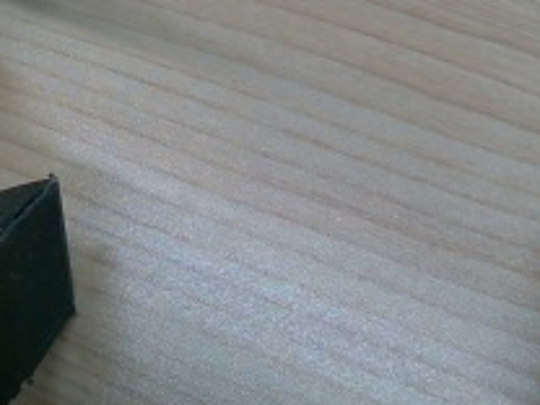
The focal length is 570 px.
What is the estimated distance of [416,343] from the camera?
95mm

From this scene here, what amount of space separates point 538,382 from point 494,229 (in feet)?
0.087

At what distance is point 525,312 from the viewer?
0.316 feet

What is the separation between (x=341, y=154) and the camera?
0.357ft

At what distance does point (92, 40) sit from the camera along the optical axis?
0.121 m

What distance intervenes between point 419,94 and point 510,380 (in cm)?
5.6

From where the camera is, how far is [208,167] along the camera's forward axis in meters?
0.109

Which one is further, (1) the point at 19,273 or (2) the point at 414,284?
(2) the point at 414,284

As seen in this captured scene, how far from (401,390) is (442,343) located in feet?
0.035

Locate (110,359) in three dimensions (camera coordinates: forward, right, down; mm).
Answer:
(96, -26, 26)

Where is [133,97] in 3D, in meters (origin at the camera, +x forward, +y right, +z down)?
(0.116, -0.028, -0.022)

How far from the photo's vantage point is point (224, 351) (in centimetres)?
9.6

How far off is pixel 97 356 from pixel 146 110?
0.048 metres

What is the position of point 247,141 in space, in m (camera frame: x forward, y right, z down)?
(0.111, -0.004, -0.012)

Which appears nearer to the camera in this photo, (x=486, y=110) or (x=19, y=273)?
(x=19, y=273)

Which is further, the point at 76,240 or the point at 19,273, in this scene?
the point at 76,240

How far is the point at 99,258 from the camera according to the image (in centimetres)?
10.3

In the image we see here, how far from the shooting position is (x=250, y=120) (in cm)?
11.3

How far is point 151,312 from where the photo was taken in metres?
0.099

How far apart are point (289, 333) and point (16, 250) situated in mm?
45

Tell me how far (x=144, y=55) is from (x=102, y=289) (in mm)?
50
